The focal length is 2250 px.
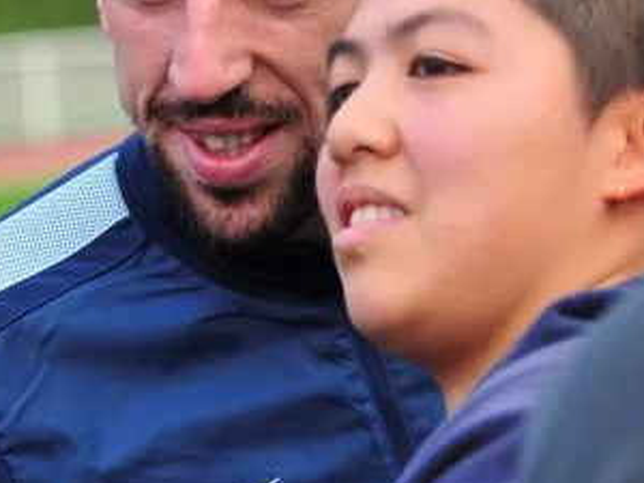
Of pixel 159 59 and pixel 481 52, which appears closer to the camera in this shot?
pixel 481 52

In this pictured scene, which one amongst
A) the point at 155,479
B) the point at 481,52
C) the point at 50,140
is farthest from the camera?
the point at 50,140

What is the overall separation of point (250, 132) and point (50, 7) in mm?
32175

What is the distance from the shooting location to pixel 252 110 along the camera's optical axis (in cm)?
264

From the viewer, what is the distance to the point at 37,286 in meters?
2.68

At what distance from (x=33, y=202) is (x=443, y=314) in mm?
1173

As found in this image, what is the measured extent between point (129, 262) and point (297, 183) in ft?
0.77

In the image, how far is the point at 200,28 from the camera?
2603mm

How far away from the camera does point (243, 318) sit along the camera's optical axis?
2.66 m

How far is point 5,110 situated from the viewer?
26.6 m

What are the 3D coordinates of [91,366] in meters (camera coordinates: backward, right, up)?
(-2.61, -0.27, -0.14)

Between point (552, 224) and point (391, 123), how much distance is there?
0.15 m

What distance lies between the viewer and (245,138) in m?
2.66

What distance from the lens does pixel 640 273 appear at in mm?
1846

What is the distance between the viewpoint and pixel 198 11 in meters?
2.61

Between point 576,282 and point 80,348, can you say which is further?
point 80,348

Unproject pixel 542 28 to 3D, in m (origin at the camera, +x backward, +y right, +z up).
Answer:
(-1.78, 0.17, 0.17)

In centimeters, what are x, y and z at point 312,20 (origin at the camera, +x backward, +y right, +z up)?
(-265, -1, 26)

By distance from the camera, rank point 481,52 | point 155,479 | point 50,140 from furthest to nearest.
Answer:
point 50,140 > point 155,479 > point 481,52

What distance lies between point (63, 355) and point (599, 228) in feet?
3.17

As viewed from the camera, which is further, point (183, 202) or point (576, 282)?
point (183, 202)

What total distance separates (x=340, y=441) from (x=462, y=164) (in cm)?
91

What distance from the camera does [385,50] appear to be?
1.78 meters
